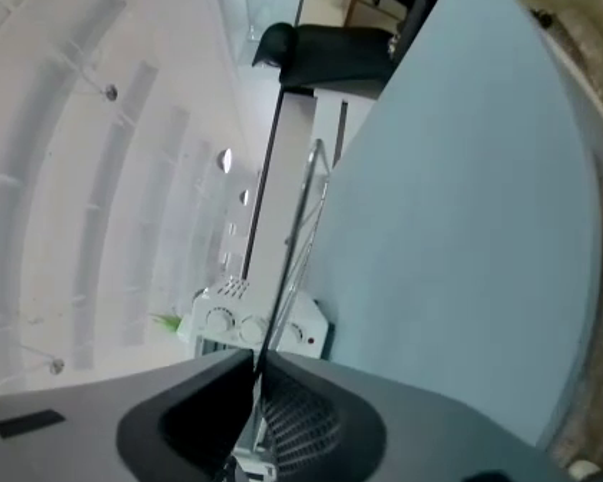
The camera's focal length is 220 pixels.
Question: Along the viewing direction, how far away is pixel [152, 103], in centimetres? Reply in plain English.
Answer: From the lens, pixel [152, 103] is about 293.1 centimetres away.

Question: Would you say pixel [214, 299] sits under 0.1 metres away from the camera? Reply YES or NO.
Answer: NO

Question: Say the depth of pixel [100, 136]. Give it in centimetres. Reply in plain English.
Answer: The camera sees pixel [100, 136] at a depth of 209.5 centimetres.

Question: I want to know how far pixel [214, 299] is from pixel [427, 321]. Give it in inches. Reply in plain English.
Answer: A string stretched from pixel [214, 299] to pixel [427, 321] would measure 12.6 inches.

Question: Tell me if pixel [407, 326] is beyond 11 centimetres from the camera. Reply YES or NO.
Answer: YES

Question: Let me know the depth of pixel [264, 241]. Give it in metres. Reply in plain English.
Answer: The depth of pixel [264, 241] is 0.860 metres.

